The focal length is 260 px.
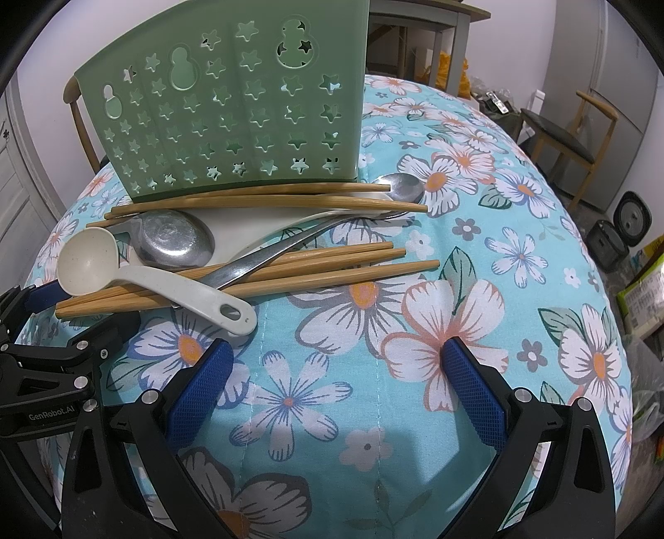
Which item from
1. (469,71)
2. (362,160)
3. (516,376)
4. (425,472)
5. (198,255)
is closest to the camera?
(425,472)

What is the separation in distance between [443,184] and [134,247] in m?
0.210

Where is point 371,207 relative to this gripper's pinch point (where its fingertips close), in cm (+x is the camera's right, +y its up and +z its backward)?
(1.7, 7.3, -0.9)

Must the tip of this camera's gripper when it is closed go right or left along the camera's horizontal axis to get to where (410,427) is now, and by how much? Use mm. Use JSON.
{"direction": "right", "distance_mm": 26}

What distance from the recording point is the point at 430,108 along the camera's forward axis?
270 millimetres

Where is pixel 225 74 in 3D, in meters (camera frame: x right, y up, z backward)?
(-0.056, 0.097, -0.088)

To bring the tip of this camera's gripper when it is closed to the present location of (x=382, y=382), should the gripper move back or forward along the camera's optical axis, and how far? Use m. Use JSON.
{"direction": "back", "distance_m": 0.035}

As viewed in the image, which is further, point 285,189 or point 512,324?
point 285,189

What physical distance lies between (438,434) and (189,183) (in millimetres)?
195

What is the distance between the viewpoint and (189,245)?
0.431 ft

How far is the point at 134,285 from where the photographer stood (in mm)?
106

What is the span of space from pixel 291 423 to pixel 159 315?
0.302 ft

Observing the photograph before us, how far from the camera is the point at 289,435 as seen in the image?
79mm

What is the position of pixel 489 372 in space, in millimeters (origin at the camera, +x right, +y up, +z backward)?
(53, -36, -75)

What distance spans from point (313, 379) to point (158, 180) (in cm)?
16.2

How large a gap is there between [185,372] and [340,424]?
0.197ft

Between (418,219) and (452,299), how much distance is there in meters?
0.054

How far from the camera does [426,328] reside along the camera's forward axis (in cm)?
11.0

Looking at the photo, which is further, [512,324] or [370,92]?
[370,92]

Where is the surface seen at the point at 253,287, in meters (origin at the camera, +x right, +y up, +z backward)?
(-0.039, -0.007, -0.111)

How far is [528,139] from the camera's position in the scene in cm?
121.9

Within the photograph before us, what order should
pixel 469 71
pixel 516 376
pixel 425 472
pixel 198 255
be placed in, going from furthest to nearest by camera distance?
pixel 469 71
pixel 198 255
pixel 516 376
pixel 425 472

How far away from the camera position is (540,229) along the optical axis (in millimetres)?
141

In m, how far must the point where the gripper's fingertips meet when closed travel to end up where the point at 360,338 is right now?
0.025

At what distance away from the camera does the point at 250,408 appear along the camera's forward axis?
0.280 ft

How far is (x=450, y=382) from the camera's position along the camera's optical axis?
0.093 m

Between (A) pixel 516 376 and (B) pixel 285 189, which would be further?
(B) pixel 285 189
